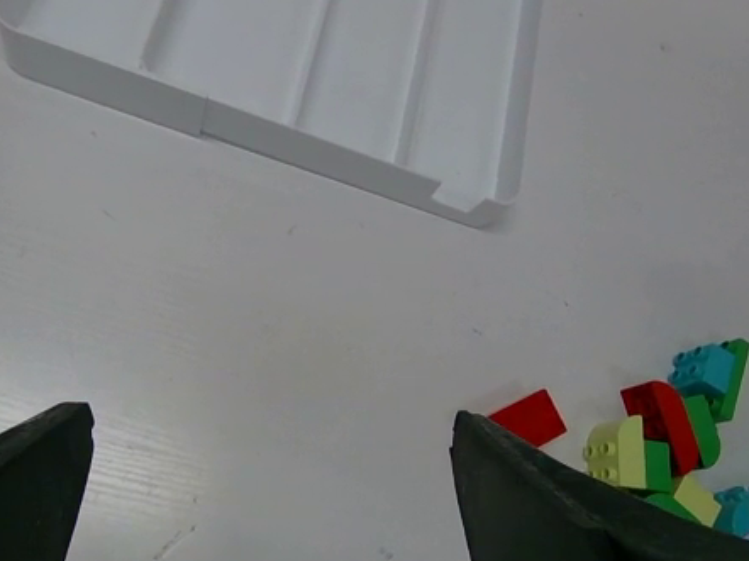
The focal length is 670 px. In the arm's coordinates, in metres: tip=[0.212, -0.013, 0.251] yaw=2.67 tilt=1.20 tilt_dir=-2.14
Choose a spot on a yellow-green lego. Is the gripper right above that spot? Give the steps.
Yellow-green lego: at (612, 453)
Going straight down, the gripper lands at: (177, 503)
Offset right in the picture ≈ 0.268 m
Offset up in the picture ≈ 0.036 m
Picture right, in the arm's axes = (cos(yaw), sin(yaw)) = (cos(2.67), sin(2.67)) = (-0.891, 0.454)
Picture up, in the arm's axes = (-sin(yaw), cos(yaw)) = (-0.454, -0.891)
Move = offset right · picture right + offset up · picture up = 0.268 · (-0.891, 0.454) + 0.036 · (-0.454, -0.891) = (-0.255, 0.090) m
Goal = tip + move = (0.212, -0.013) + (-0.255, 0.090) = (-0.043, 0.077) m
Length of the move = √((-0.255)² + 0.090²) = 0.270 m
Lined up (within 0.02 m)? 0.270 ≥ 0.02, so no
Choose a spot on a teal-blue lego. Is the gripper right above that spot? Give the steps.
Teal-blue lego: at (704, 372)
Going straight down, the gripper lands at: (177, 503)
Offset right in the picture ≈ 0.345 m
Offset up in the picture ≈ 0.093 m
Picture right, in the arm's axes = (cos(yaw), sin(yaw)) = (cos(2.67), sin(2.67)) = (-0.891, 0.454)
Picture up, in the arm's axes = (-sin(yaw), cos(yaw)) = (-0.454, -0.891)
Move = offset right · picture right + offset up · picture up = 0.345 · (-0.891, 0.454) + 0.093 · (-0.454, -0.891) = (-0.350, 0.074) m
Goal = tip + move = (0.212, -0.013) + (-0.350, 0.074) = (-0.138, 0.061) m
Length of the move = √((-0.350)² + 0.074²) = 0.358 m
Lined up (within 0.02 m)? 0.358 ≥ 0.02, so no
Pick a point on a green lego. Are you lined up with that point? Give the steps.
Green lego: at (699, 414)
Going straight down, the gripper lands at: (177, 503)
Offset right in the picture ≈ 0.336 m
Offset up in the picture ≈ 0.063 m
Picture right, in the arm's axes = (cos(yaw), sin(yaw)) = (cos(2.67), sin(2.67)) = (-0.891, 0.454)
Picture up, in the arm's axes = (-sin(yaw), cos(yaw)) = (-0.454, -0.891)
Move = offset right · picture right + offset up · picture up = 0.336 · (-0.891, 0.454) + 0.063 · (-0.454, -0.891) = (-0.328, 0.096) m
Goal = tip + move = (0.212, -0.013) + (-0.328, 0.096) = (-0.116, 0.083) m
Length of the move = √((-0.328)² + 0.096²) = 0.342 m
Lined up (within 0.02 m)? 0.342 ≥ 0.02, so no
